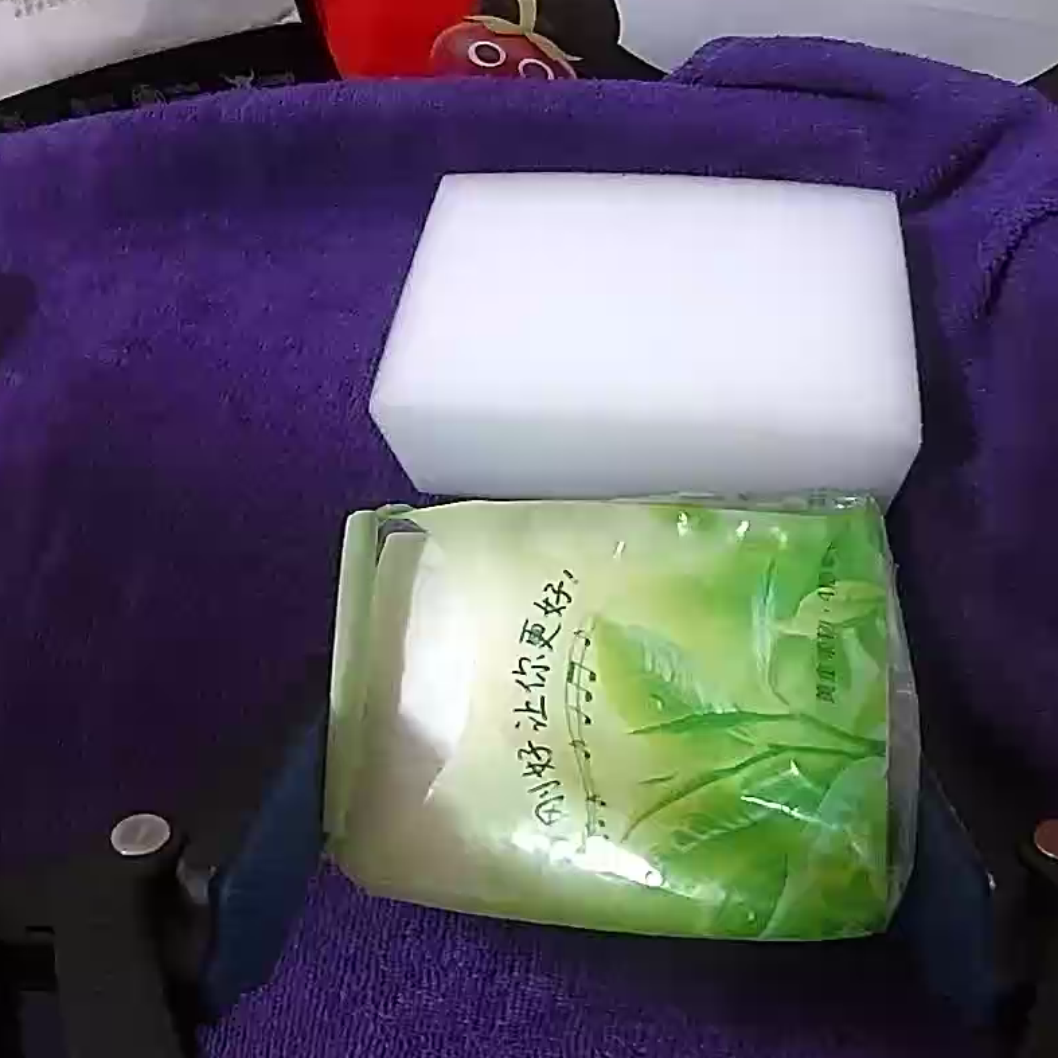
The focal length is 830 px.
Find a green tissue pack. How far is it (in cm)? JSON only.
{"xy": [611, 715], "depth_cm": 9.5}
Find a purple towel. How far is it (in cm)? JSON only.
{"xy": [102, 546], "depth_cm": 14.5}
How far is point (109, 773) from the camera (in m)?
0.123
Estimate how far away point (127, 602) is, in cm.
13.9
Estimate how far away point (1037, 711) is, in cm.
8.7
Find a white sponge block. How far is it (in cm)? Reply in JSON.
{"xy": [588, 334], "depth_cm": 12.0}
